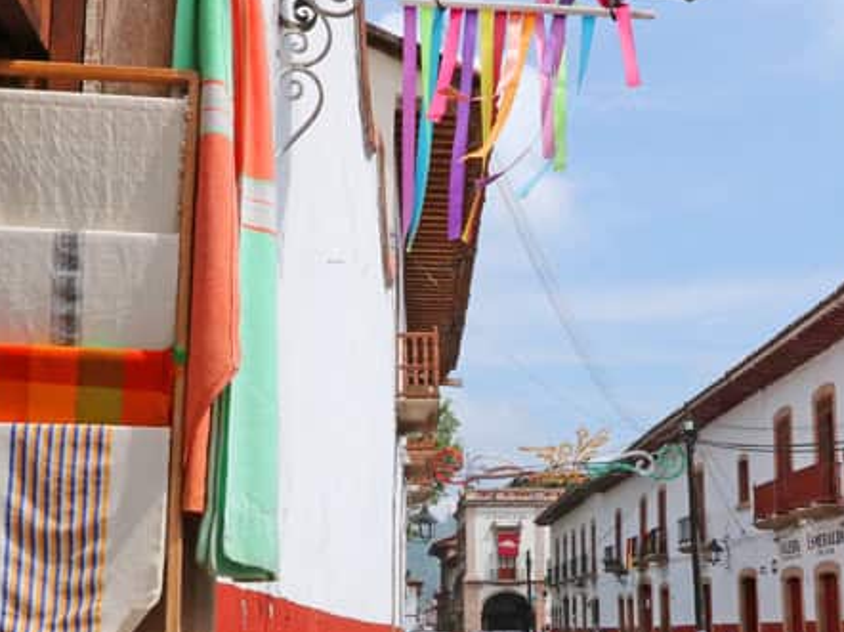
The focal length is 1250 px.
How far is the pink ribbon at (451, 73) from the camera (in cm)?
409.4
